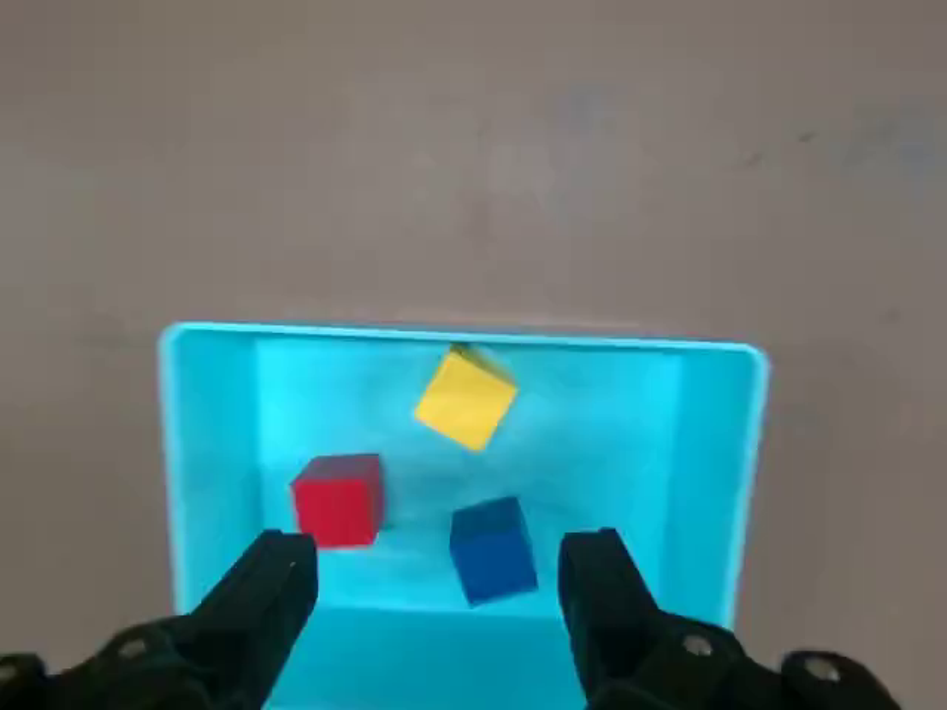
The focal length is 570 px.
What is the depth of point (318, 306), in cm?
38.7
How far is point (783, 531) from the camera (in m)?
0.414
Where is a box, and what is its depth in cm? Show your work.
Location: (207, 327)
Edges: (168, 513), (745, 531)
Apparent span = √((745 − 168)² + (531 − 513)²) = 577 px
Actual span ≈ 31.9 cm
Depth = focal length × actual span / apparent span = 570 × 31.9 / 577 = 31.5 cm
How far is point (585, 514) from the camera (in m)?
0.411
